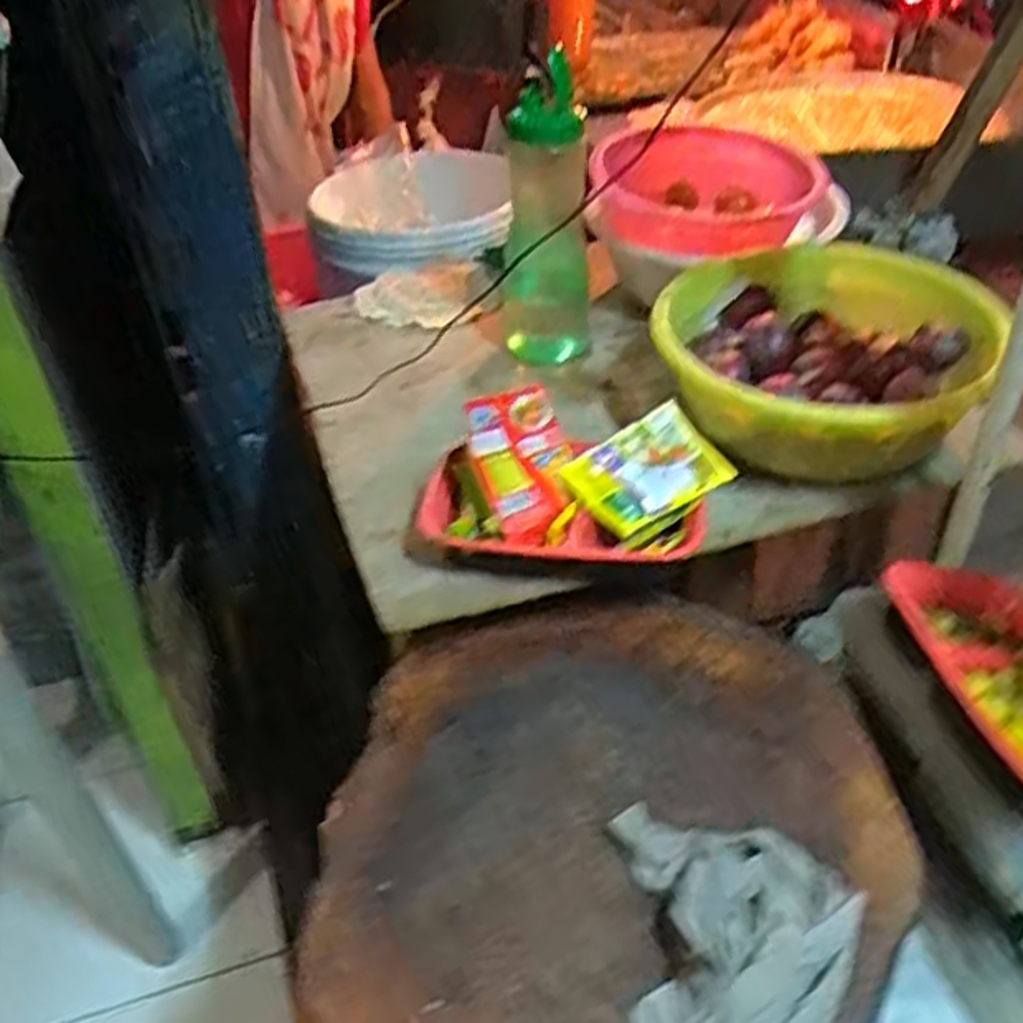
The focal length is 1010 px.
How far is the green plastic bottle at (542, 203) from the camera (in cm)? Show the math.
Endpoints: (552, 48), (560, 365)
Actual size ≈ 31.7 cm
Size in the image = √((560 − 552)² + (365 − 48)²) = 317 px
Depth = focal length × actual size ÷ size in the image = 1010 × 31.7 ÷ 317 = 101.0 cm
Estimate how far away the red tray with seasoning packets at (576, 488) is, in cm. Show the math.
Endpoints: (442, 459), (730, 482)
Actual size ≈ 23.0 cm
Size in the image = √((730 − 442)² + (482 − 459)²) = 289 px
Depth = focal length × actual size ÷ size in the image = 1010 × 23.0 ÷ 289 = 80.4 cm
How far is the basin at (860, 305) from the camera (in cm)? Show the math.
Endpoints: (649, 332), (1010, 332)
Actual size ≈ 32.5 cm
Size in the image = 1010 − 649 = 361 px
Depth = focal length × actual size ÷ size in the image = 1010 × 32.5 ÷ 361 = 90.9 cm
